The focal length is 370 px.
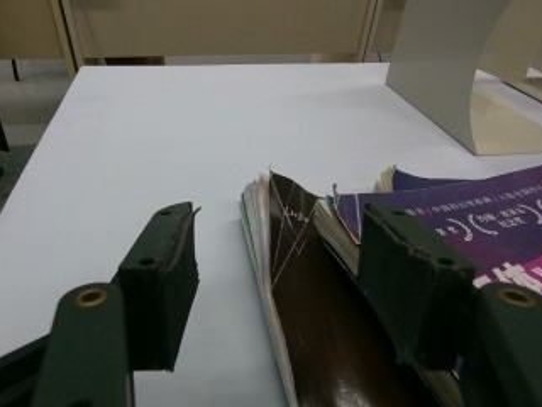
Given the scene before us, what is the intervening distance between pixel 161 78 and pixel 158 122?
3.57 inches

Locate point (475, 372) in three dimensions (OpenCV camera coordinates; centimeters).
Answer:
(3.7, 3.1, 6.9)

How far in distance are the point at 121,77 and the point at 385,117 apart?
242mm

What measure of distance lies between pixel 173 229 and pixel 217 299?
0.077m

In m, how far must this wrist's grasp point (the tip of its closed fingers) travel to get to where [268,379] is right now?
0.056

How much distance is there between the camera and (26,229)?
0.570ft

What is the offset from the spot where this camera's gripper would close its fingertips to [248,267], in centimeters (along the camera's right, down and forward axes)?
(-1.3, 2.2, 5.4)

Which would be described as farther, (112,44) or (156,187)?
(112,44)

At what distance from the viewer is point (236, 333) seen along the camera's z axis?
0.464 ft

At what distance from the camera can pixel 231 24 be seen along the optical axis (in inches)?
55.56

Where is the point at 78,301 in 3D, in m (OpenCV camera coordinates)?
(-0.035, 0.018, 0.064)

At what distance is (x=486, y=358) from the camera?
6.4 cm

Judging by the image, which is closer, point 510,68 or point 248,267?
point 248,267

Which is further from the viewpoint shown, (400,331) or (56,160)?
(56,160)

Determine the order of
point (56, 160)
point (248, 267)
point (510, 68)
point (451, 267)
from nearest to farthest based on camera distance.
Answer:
point (451, 267) < point (248, 267) < point (56, 160) < point (510, 68)

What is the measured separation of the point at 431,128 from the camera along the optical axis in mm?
295

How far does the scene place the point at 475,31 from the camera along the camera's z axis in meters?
0.251

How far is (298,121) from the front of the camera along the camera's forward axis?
28.9 centimetres

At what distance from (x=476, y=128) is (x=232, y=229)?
0.224m

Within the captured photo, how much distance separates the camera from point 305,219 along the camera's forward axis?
7.00 inches

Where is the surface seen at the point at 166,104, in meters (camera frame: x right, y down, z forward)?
(-0.086, -0.082, 0.298)

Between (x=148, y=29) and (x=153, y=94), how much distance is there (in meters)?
1.230

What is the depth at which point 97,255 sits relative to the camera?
0.165 meters

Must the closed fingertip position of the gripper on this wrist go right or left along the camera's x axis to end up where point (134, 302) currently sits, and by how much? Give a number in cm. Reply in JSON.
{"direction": "left", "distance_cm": 2.9}

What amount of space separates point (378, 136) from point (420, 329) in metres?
0.222

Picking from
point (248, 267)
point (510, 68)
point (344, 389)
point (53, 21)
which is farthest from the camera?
point (53, 21)

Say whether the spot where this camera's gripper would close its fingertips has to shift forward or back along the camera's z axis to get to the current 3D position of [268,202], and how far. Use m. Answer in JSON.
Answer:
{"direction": "forward", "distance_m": 0.048}
